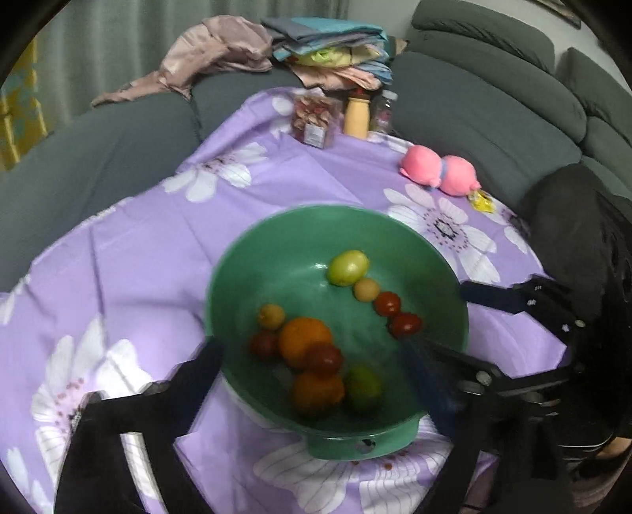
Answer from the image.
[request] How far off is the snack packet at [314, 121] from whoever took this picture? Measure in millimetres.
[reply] 456 mm
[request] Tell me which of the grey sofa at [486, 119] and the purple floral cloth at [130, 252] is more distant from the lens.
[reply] the grey sofa
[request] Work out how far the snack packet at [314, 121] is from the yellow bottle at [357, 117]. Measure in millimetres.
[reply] 166 mm
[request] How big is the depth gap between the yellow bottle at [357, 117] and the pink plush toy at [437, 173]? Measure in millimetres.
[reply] 121 mm
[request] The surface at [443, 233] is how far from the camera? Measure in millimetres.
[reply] 359 mm
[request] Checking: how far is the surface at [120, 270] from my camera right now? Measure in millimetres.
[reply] 252 mm
